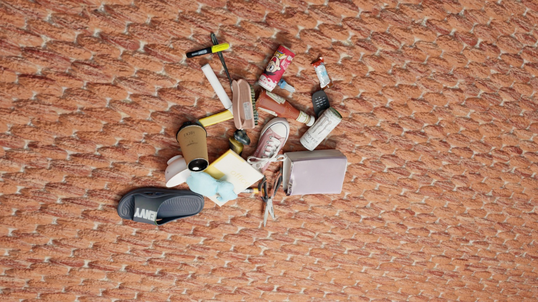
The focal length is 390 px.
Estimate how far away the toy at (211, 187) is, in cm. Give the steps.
Edge pixels: (187, 177), (237, 197)
Physical size across the line of sight ≈ 16.5 cm
Apparent size = √((237 − 187)² + (197 − 177)²) = 54 px
Depth = focal length × physical size ÷ apparent size = 390 × 16.5 ÷ 54 = 119.2 cm
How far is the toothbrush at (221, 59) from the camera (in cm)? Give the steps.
Edge pixels: (211, 33), (231, 84)
Physical size across the line of sight ≈ 15.8 cm
Apparent size = √((231 − 211)² + (84 − 33)²) = 55 px
Depth = focal length × physical size ÷ apparent size = 390 × 15.8 ÷ 55 = 112.0 cm
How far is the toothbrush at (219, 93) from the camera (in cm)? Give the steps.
Edge pixels: (207, 63), (204, 127)
Physical size across the line of sight ≈ 18.7 cm
Apparent size = √((207 − 204)² + (127 − 63)²) = 64 px
Depth = focal length × physical size ÷ apparent size = 390 × 18.7 ÷ 64 = 114.0 cm
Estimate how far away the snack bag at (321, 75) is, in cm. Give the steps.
Edge pixels: (316, 59), (328, 87)
Physical size across the line of sight ≈ 9.7 cm
Apparent size = √((328 − 316)² + (87 − 59)²) = 30 px
Depth = focal length × physical size ÷ apparent size = 390 × 9.7 ÷ 30 = 126.1 cm
